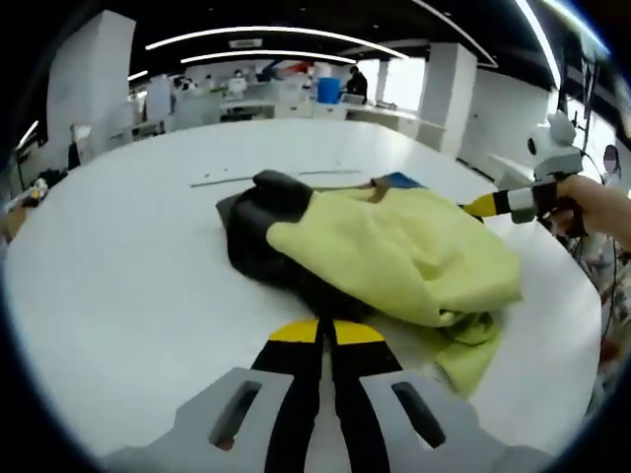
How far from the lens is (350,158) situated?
1.350 feet

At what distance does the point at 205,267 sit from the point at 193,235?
5.2 cm

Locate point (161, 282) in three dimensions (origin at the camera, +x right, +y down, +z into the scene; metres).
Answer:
(-0.137, 0.043, 0.134)

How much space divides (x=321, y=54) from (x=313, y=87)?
4.449 feet

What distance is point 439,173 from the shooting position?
424 millimetres

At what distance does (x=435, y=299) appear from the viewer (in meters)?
0.102

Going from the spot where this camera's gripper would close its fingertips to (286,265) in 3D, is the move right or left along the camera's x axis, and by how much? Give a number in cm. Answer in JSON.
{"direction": "left", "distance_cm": 2.2}

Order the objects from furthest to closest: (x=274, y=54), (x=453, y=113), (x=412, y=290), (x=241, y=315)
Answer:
1. (x=274, y=54)
2. (x=453, y=113)
3. (x=241, y=315)
4. (x=412, y=290)

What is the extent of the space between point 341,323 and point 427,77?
4.900 metres

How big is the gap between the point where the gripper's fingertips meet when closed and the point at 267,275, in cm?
4.7

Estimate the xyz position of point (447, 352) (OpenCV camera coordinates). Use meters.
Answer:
(0.087, 0.085, 0.110)

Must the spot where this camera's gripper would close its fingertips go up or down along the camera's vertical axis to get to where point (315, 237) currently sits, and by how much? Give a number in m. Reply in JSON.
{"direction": "up", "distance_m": 0.047}

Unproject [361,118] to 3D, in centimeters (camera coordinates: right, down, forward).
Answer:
(62.9, -186.9, 308.4)

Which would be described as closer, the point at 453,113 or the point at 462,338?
the point at 462,338

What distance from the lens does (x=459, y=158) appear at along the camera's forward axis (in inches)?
154.69

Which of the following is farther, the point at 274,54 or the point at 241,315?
the point at 274,54

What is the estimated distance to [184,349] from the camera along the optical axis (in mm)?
98

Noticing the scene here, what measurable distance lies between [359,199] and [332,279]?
165 mm

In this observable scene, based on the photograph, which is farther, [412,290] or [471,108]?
[471,108]

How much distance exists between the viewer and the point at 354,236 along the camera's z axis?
12.0cm

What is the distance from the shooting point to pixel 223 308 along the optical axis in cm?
12.9

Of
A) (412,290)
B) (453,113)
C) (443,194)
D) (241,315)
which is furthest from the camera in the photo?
(453,113)

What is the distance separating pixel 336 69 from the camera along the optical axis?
4977 millimetres

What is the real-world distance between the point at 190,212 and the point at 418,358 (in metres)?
0.268

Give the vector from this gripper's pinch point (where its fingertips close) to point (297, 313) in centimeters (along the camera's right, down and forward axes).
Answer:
(-1.5, 0.6, 1.0)

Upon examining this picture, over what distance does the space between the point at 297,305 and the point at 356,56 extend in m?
7.378

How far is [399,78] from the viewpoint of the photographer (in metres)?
4.315
